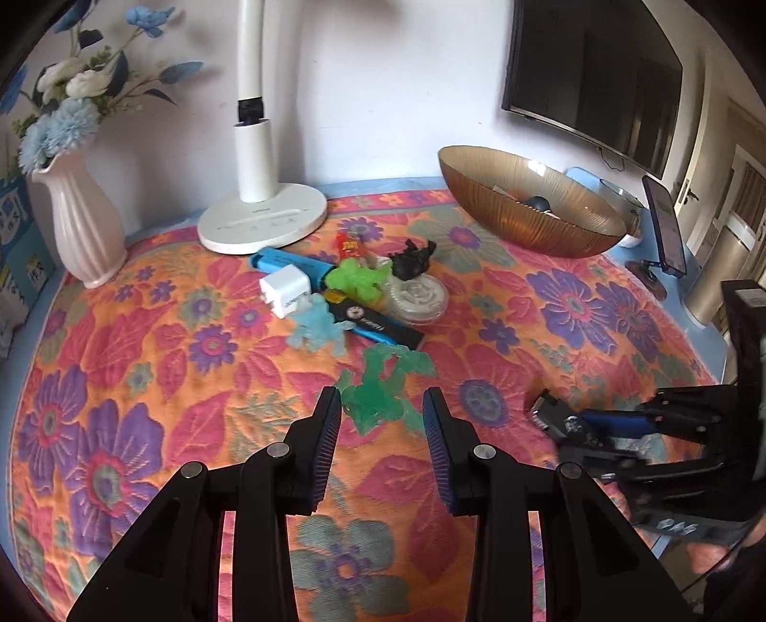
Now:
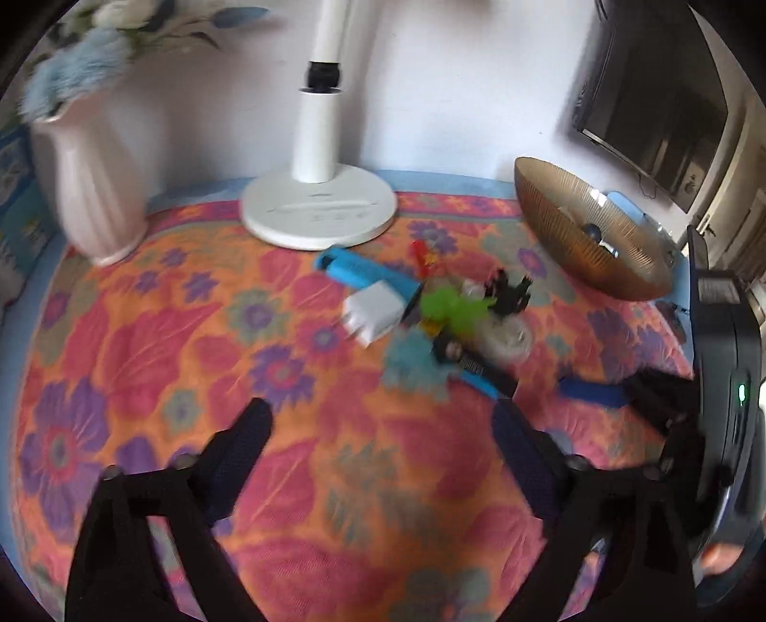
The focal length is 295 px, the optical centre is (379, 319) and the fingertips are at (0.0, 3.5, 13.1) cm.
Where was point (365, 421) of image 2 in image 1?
[272, 376]
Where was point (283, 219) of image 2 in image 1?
[229, 232]
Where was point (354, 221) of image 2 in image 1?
[286, 225]
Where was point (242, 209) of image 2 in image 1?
[199, 230]
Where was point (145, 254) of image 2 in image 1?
[124, 274]
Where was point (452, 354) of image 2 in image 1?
[353, 316]
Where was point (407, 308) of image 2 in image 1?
[317, 284]
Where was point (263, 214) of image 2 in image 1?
[214, 231]
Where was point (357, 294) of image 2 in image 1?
[267, 277]
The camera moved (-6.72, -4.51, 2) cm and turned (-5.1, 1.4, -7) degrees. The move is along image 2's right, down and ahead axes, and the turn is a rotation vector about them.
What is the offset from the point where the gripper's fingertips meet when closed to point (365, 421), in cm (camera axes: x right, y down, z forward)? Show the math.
Match in image 1: (272, 376)
Lens distortion: small
Without the rotation = (272, 376) rotated by (5.1, -1.4, 7) degrees = (260, 336)
Parallax in x = 260 - 365 = -105 px
Pixels from centre = 260 - 379 = -119 px
Depth = (focal length · move right - pixels from centre · move ahead) / parallax = (295 · (-6.72) - (-119) · 2) / (-105) = (-1982.4 - (-238)) / (-105) = -1744.4 / (-105) = 16.6 cm
Right of the camera ≈ -0.8 cm
Down from the camera ≈ 6.0 cm
Offset = (right, down, depth) - fingertips = (-0.8, 6.0, 16.6) - (0.0, 3.5, 13.1) = (-0.8, 2.5, 3.5) cm
Between the fingers? no
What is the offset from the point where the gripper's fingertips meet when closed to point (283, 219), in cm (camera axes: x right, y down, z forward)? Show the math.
Match in image 1: (229, 232)
Lens distortion: too large to triangulate
Depth ≈ 23.4 cm
Right of the camera ≈ -8.2 cm
Down from the camera ≈ -8.6 cm
Offset = (right, down, depth) - fingertips = (-8.2, -8.6, 23.4) - (0.0, 3.5, 13.1) = (-8.2, -12.1, 10.3) cm
Between the fingers? no
